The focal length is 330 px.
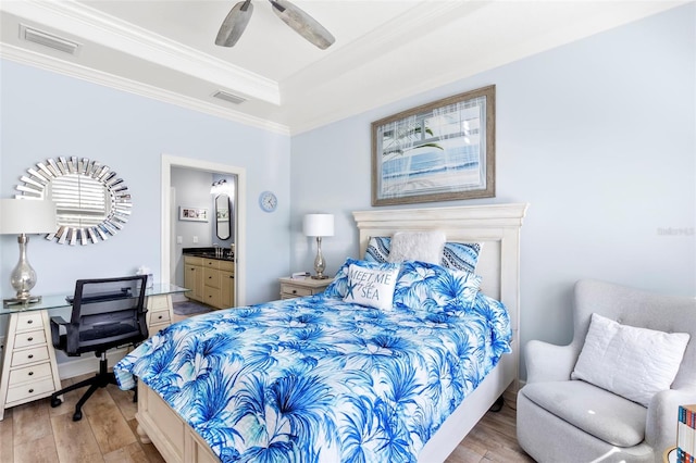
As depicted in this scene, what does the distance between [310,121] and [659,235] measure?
11.5ft

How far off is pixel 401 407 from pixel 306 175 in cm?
342

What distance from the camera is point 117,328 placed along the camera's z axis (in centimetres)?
238

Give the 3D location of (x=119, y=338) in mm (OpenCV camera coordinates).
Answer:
(-1669, 781, 2371)

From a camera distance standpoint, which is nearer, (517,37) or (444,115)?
(517,37)

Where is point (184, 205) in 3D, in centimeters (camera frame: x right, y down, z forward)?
(-297, -46, 591)

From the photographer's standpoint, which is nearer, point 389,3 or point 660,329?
point 660,329

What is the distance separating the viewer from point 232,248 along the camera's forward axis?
581 cm

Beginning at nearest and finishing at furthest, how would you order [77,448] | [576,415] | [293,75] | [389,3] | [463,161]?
1. [576,415]
2. [77,448]
3. [389,3]
4. [463,161]
5. [293,75]

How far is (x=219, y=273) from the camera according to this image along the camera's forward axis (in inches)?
197

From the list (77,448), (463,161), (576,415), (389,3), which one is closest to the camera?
(576,415)

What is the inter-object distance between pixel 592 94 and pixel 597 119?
0.59 feet

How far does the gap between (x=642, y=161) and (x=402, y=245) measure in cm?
168

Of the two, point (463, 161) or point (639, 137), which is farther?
point (463, 161)

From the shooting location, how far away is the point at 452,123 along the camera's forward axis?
284 centimetres

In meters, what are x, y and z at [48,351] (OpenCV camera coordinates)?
(-2.20, 0.88, 2.39)

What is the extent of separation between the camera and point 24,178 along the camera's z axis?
2.60 metres

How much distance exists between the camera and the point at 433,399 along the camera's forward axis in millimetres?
1426

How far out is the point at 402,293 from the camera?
2.31 metres

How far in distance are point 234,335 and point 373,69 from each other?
2.50 metres

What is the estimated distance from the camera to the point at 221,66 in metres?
3.16

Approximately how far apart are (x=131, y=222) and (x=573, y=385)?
12.2 ft

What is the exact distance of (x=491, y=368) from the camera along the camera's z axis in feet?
6.61
